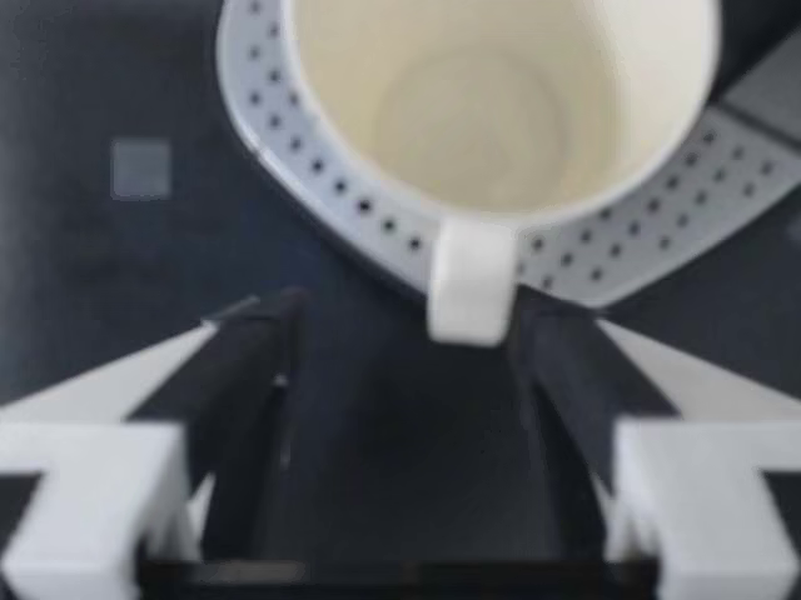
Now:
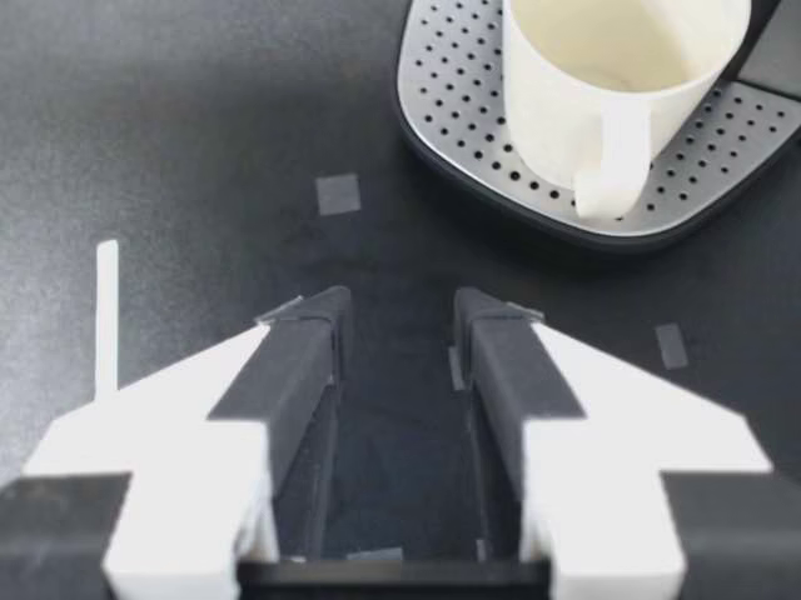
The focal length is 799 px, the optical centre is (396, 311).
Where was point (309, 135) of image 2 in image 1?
[113, 71]
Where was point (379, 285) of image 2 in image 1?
[179, 310]
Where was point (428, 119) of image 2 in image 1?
[259, 93]
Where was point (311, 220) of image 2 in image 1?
[102, 202]
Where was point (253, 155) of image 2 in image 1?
[30, 91]
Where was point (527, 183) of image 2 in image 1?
[381, 221]
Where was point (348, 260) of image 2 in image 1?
[142, 268]
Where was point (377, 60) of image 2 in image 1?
out of view
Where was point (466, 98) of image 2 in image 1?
hidden
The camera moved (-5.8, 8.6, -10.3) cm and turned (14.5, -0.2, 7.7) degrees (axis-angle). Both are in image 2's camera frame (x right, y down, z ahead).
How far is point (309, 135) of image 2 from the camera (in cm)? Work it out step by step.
Match in image 1: (113, 71)
Lens distortion: small
With the camera's turn undone = (113, 71) rotated by (-14.5, 0.2, -7.7) degrees = (111, 317)
Shift in x = 111 - 309 = -198 px
Pixels from centre = 111 - 396 = -285 px
Depth = (focal length · move right - pixels from centre · move ahead) / shift = (799 · (-5.8) - (-285) · (-10.3)) / (-198) = (-4634.2 - 2935.5) / (-198) = -7569.7 / (-198) = 38.2 cm
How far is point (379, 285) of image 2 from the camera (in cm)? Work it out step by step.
Match in image 1: (179, 310)
Lens distortion: small
With the camera's turn undone = (179, 310) rotated by (-14.5, 0.2, -7.7) degrees = (190, 546)
Shift in y = 546 - 285 = 261 px
Pixels from centre = 546 - 311 = 235 px
Depth = (focal length · move down - pixels from centre · move ahead) / shift = (799 · 8.6 - 235 · (-10.3)) / 261 = (6871.4 - (-2420.5)) / 261 = 9291.9 / 261 = 35.6 cm
